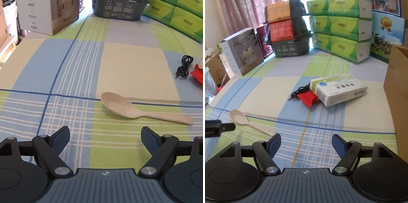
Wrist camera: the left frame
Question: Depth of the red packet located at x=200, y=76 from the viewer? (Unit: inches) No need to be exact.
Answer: 10 in

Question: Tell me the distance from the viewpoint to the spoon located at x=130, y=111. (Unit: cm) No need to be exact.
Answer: 21 cm

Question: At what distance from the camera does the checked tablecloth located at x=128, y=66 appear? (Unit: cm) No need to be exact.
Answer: 28 cm

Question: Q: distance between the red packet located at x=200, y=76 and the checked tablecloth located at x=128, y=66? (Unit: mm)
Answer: 149 mm

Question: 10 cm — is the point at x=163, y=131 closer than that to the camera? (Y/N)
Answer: N

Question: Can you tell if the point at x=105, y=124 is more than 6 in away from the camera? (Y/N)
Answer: Y

